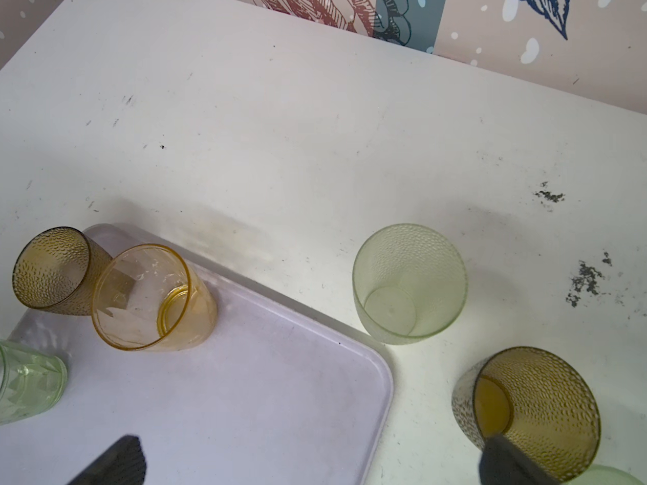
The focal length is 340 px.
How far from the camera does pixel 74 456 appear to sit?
12.36 inches

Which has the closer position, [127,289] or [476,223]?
[127,289]

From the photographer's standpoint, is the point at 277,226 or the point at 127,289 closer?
the point at 127,289

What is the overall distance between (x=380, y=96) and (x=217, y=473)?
43.0 centimetres

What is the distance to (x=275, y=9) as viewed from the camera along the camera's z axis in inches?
21.23

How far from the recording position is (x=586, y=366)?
319mm

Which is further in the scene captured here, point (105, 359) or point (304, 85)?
point (304, 85)

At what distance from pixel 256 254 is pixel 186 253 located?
0.082 m

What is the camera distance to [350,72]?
0.466 metres

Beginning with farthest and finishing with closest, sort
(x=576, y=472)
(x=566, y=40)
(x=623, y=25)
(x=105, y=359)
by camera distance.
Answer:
(x=566, y=40)
(x=623, y=25)
(x=105, y=359)
(x=576, y=472)

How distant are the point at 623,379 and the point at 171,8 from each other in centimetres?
71.6

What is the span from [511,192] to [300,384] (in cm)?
29.5

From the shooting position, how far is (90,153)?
44.8cm

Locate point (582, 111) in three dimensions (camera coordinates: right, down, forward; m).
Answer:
(0.302, -0.143, 0.420)

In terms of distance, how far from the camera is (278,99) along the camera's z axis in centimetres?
45.8

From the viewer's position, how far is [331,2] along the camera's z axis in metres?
0.493

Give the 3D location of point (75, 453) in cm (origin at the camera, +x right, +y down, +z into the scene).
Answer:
(-23.7, 18.9, 31.5)

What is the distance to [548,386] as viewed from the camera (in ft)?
0.854

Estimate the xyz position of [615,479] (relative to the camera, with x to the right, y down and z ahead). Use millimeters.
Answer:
(189, 145, 225)

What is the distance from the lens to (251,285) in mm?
368

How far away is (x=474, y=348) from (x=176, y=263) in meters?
0.284

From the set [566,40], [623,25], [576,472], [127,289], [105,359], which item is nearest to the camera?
[576,472]

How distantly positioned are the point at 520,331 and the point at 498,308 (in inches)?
1.07
